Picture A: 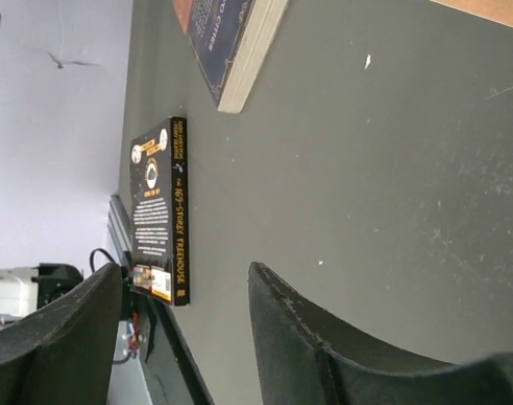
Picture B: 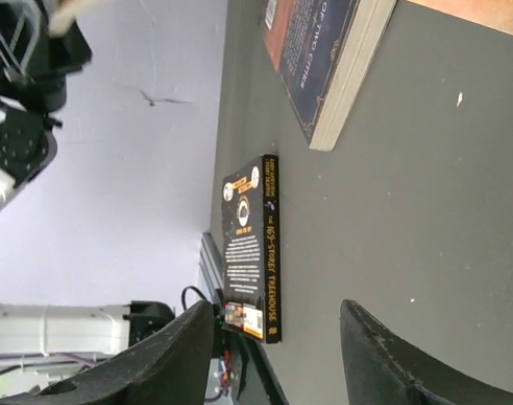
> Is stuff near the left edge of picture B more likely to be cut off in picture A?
yes
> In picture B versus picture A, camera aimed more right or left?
left
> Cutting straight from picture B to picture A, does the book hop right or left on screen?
left
